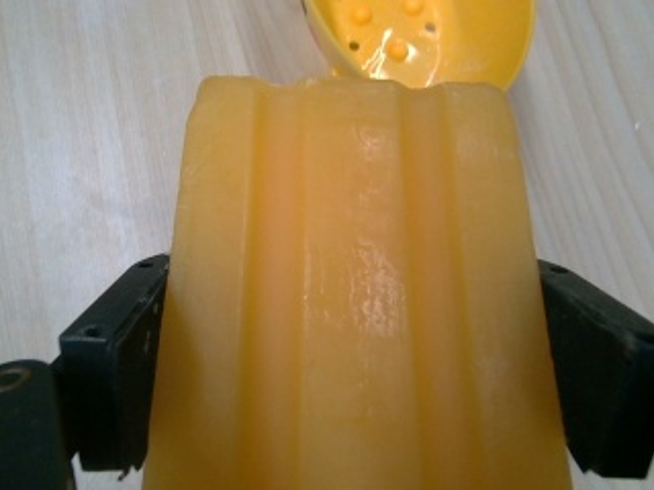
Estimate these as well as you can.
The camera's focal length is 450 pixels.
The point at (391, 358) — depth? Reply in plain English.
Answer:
Roughly 0.075 meters from the viewpoint.
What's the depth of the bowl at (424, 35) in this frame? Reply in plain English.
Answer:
About 0.194 meters from the camera.
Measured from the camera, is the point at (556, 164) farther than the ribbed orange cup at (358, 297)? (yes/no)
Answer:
yes
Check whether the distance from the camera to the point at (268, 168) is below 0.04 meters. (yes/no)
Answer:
no
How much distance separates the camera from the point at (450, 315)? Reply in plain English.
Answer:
Roughly 0.077 meters from the viewpoint.
